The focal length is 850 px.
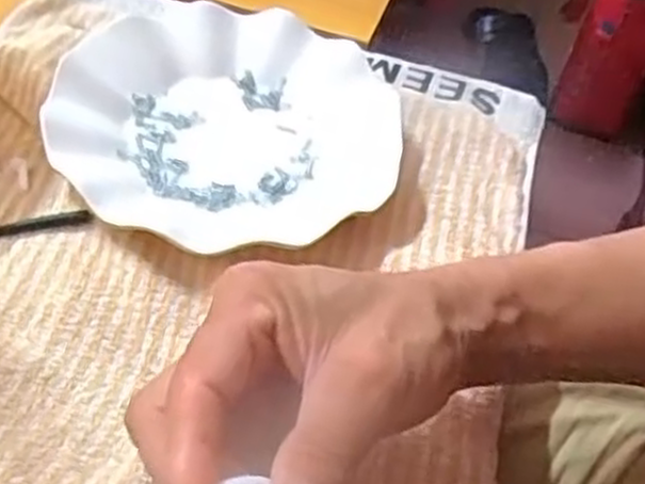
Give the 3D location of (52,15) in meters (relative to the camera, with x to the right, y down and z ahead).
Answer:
(-0.167, -0.140, 0.518)

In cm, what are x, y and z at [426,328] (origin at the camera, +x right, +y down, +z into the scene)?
(3.4, 2.9, 28.1)

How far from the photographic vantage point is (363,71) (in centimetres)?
49.1

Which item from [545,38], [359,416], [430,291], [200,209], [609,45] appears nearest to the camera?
[359,416]

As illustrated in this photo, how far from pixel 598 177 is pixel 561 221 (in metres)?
0.08

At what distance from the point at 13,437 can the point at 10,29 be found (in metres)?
0.27

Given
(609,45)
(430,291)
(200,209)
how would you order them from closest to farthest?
(430,291)
(200,209)
(609,45)

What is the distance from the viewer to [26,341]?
1.192 ft

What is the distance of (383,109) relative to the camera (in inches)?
18.49

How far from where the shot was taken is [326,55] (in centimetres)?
50.0

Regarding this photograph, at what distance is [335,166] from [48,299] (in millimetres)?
162

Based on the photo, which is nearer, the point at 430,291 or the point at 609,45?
the point at 430,291

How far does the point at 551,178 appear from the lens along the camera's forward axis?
4.214ft

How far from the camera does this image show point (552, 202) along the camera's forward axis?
1.29 metres

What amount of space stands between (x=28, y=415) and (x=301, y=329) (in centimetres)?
14.0

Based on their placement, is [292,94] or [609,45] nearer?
[292,94]

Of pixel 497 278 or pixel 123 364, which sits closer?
pixel 497 278

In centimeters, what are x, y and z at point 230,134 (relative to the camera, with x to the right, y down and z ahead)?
(-5.0, -5.8, 46.2)

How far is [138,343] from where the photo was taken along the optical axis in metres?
0.37

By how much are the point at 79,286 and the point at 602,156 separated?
105.3 cm

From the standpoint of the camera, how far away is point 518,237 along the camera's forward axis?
1.478ft

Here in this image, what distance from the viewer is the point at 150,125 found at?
18.00 inches

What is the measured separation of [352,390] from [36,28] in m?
0.35
